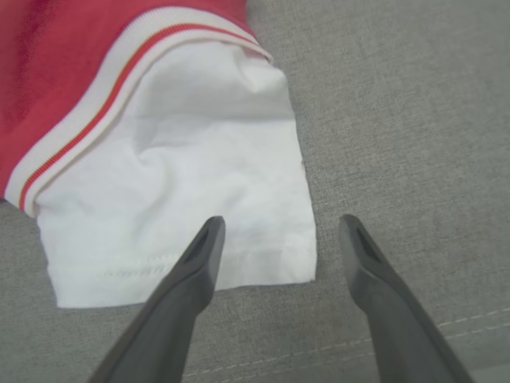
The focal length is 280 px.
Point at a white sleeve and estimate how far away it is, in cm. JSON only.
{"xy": [186, 186], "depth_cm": 12.3}
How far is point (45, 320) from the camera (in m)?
0.13
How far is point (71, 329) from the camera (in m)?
0.12
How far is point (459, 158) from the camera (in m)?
0.12
